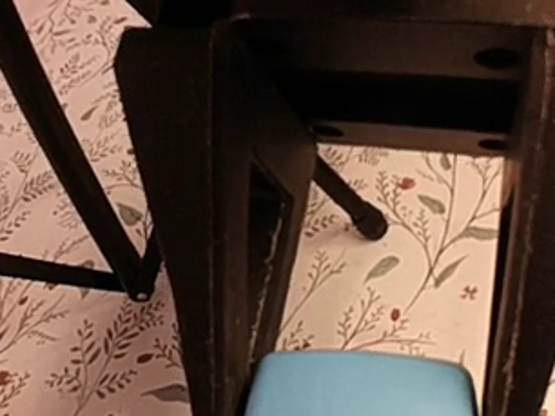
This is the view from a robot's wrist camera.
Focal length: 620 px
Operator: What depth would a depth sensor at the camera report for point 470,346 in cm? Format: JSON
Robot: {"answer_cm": 31.9}
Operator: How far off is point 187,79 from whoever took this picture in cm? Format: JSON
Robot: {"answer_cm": 9.7}
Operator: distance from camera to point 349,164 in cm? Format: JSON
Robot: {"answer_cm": 43.9}
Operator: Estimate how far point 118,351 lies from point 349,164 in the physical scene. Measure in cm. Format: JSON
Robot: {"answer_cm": 20.4}
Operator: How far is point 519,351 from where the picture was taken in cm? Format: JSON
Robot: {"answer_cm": 8.8}
